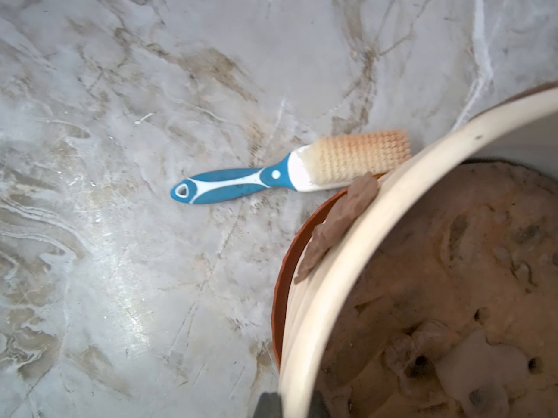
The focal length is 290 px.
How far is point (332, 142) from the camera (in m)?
0.232
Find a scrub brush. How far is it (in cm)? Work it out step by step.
Pixel: (322, 165)
Edge pixels: (173, 187), (409, 150)
Size in the image = √((409 - 173)² + (187 - 150)²) = 239 px
Actual size ≈ 19.2 cm
Distance from the camera = focal length × actual size / size in the image = 290 × 19.2 / 239 = 23.3 cm
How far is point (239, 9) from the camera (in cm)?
24.0
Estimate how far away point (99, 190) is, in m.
0.243
